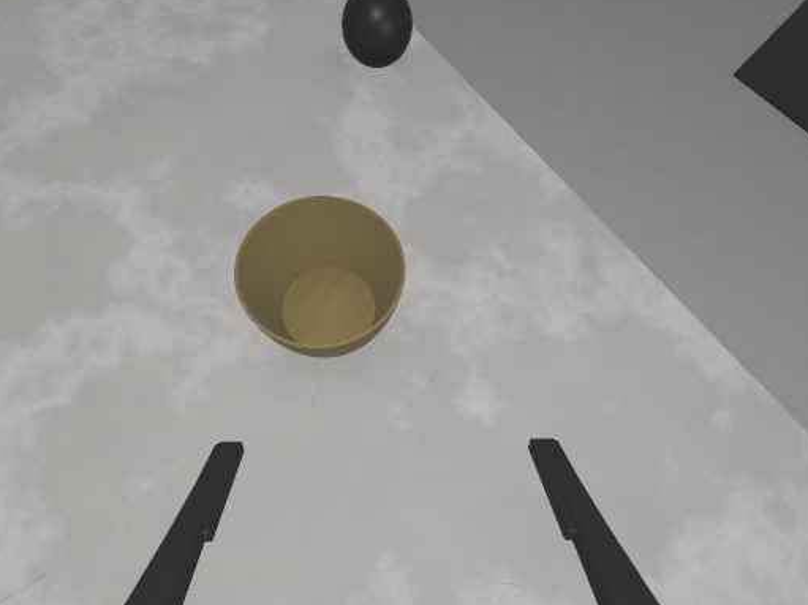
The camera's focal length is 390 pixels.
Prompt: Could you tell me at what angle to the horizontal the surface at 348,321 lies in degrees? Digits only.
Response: 0

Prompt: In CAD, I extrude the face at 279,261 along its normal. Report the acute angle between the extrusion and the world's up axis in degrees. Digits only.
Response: 77

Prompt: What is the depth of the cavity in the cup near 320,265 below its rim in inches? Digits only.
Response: 2.5

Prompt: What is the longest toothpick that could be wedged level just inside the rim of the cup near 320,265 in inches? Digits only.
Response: 3.5

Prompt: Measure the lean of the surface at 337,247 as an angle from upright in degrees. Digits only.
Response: 15

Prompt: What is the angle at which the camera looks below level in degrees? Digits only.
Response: 67

